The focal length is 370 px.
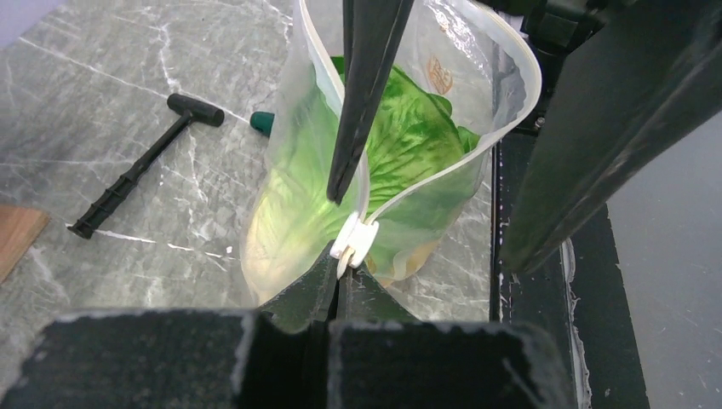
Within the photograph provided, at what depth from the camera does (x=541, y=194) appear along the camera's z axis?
101 millimetres

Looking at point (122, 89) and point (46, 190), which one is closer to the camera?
point (46, 190)

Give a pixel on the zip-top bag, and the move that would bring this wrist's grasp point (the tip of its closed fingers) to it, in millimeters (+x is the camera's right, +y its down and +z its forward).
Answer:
(290, 231), offset (-31, -5, 45)

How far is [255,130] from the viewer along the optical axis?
451 millimetres

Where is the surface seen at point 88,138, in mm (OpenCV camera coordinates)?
(-328, -83, 440)

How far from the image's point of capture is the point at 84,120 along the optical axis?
45.6cm

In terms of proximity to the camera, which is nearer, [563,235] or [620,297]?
[563,235]

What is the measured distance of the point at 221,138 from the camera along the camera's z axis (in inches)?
17.47

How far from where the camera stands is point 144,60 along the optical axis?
0.523 m

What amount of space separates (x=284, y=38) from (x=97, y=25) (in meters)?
0.298

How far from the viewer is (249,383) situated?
3.5 cm

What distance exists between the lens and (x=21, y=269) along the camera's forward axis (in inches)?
13.65

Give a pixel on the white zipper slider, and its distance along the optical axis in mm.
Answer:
[356,239], 115 mm

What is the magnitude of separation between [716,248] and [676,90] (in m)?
0.426

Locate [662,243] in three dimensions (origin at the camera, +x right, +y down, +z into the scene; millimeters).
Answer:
(309, 37, 370)

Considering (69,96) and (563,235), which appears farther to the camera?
(69,96)

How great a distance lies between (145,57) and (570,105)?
23.41 inches

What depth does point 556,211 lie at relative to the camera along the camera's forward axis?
91 millimetres

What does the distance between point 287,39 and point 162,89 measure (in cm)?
19.5
